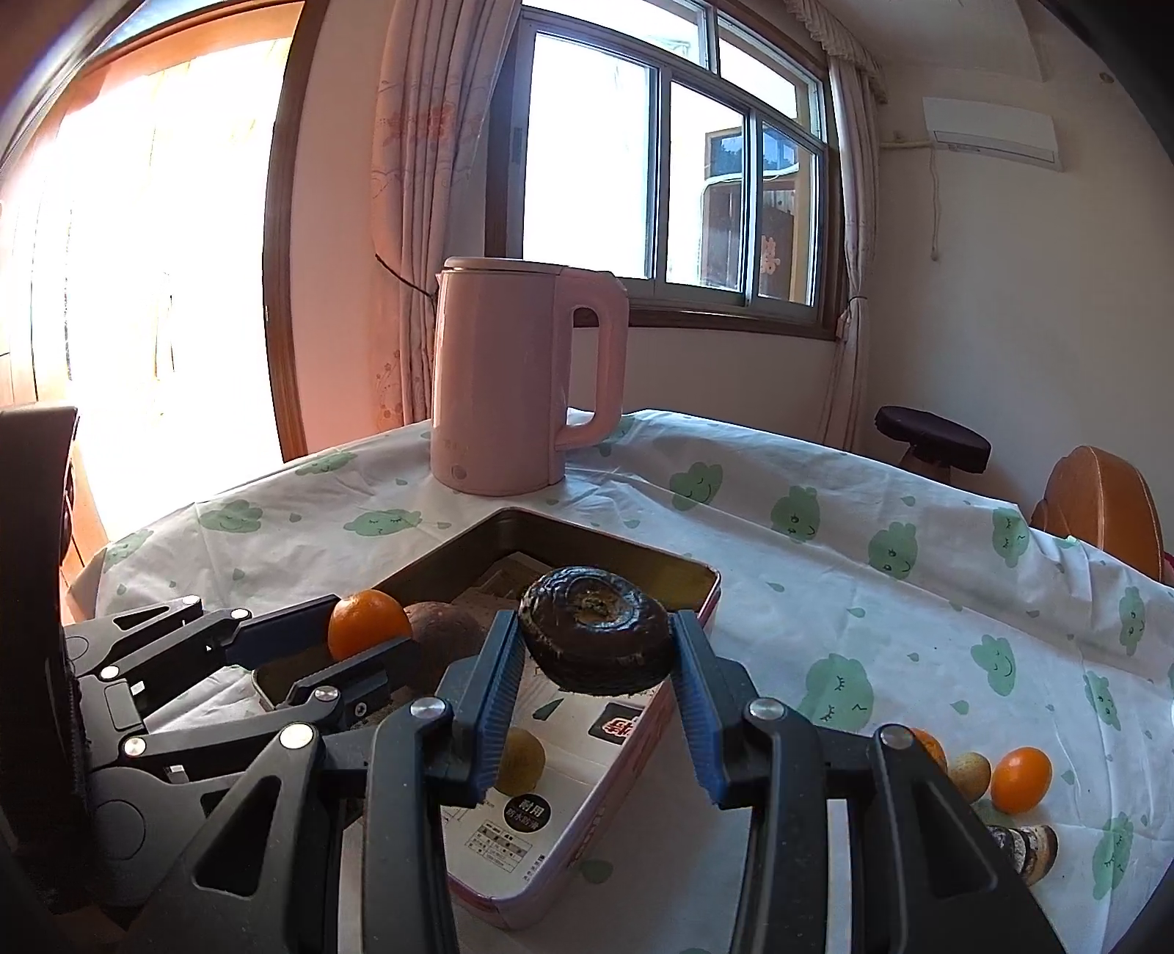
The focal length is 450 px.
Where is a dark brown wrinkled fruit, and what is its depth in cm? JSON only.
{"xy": [595, 632], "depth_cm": 10.7}
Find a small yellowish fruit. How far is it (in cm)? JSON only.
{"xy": [522, 760], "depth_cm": 15.7}
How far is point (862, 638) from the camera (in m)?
0.247
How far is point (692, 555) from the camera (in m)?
0.329
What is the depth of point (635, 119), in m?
1.103
